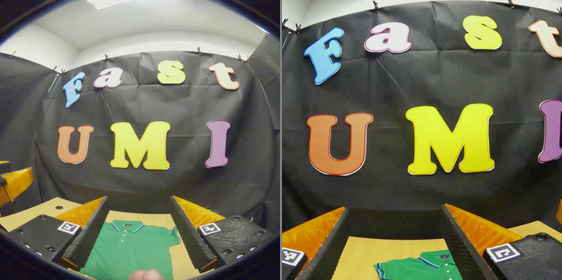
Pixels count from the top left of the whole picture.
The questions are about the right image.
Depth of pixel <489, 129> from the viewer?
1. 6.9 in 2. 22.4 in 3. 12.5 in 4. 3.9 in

2

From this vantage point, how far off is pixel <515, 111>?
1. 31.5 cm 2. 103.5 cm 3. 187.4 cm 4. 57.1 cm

4

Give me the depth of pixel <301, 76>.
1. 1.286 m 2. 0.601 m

2

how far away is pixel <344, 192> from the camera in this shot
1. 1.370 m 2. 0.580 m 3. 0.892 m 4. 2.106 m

2

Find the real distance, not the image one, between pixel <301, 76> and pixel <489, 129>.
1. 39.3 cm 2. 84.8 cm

2

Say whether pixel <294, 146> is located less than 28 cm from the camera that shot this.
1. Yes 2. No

2

